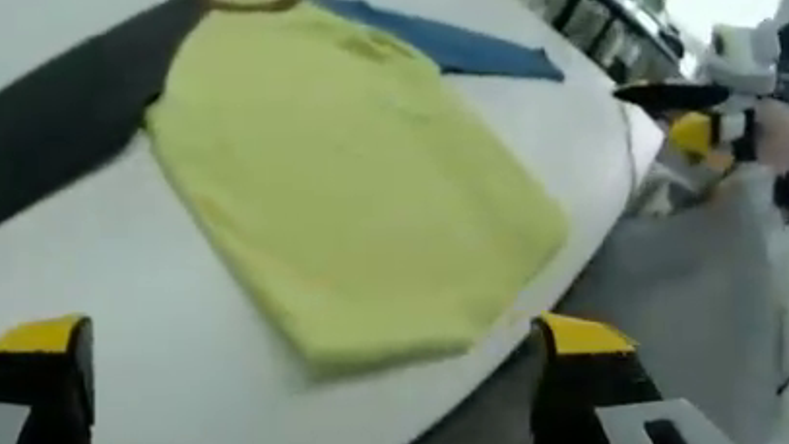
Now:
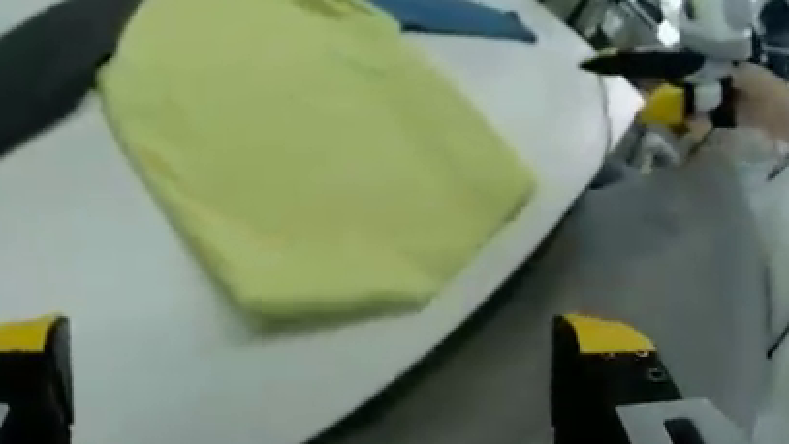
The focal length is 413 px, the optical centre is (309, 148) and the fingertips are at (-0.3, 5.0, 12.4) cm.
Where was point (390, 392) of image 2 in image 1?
[433, 432]
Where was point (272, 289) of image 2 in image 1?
[325, 338]
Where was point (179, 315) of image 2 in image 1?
[231, 359]
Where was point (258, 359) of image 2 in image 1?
[313, 406]
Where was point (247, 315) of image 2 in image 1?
[301, 363]
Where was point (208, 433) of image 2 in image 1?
out of view
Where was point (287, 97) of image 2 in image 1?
[337, 144]
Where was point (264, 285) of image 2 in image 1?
[317, 334]
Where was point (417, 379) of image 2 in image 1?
[458, 419]
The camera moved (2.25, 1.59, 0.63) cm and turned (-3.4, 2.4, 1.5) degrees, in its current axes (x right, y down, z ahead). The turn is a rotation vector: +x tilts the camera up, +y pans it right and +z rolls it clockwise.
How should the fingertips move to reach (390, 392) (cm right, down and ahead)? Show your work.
Match in image 1: (433, 432)
Lens distortion: too large to triangulate
Estimated depth ≈ 19.4 cm
Right of the camera ≈ 4.5 cm
Down from the camera ≈ 13.4 cm
Offset = (right, down, depth) - fingertips = (4.5, 13.4, 19.4) - (-0.3, 5.0, 12.4) = (4.8, 8.4, 7.0) cm
If I closed now, would that point be between the fingertips? no
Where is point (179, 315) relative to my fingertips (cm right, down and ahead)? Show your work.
Match in image 1: (231, 359)
Lens distortion: too large to triangulate
Estimated depth ≈ 18.7 cm
Right of the camera ≈ -6.5 cm
Down from the camera ≈ 8.3 cm
Offset = (right, down, depth) - fingertips = (-6.5, 8.3, 18.7) - (-0.3, 5.0, 12.4) = (-6.2, 3.3, 6.3) cm
If I closed now, would that point be between the fingertips? no
